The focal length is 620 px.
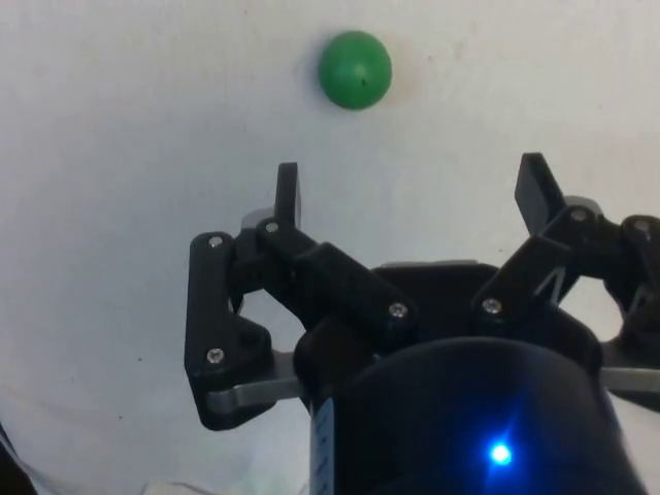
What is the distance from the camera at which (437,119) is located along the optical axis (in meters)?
0.402

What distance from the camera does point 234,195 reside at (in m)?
0.444

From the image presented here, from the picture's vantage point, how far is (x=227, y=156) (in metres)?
0.425

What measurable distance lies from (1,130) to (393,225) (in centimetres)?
27.3

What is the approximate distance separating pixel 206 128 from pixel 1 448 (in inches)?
17.40

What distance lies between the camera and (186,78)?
394 millimetres

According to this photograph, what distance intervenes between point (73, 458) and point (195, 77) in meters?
0.439

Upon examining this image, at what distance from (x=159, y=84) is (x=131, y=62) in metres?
0.020

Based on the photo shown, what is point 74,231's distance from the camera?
469 millimetres

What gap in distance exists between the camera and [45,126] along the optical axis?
417 mm

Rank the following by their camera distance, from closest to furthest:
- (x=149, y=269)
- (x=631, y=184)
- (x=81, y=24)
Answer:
(x=81, y=24), (x=631, y=184), (x=149, y=269)

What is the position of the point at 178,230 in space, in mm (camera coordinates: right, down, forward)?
(-113, -21, 465)

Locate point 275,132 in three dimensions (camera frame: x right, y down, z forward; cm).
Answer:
(-3.7, -8.3, 41.3)

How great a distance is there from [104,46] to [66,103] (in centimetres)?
5.0

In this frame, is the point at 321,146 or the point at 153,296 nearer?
the point at 321,146

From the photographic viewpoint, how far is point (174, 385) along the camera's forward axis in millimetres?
569

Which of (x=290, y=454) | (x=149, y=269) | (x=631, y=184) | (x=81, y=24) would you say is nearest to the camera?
(x=81, y=24)

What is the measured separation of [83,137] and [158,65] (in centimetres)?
7.7

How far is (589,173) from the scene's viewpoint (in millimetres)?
422

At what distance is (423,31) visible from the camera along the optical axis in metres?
0.370

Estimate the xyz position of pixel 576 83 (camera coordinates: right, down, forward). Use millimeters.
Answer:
(149, -107, 385)

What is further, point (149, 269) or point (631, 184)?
point (149, 269)
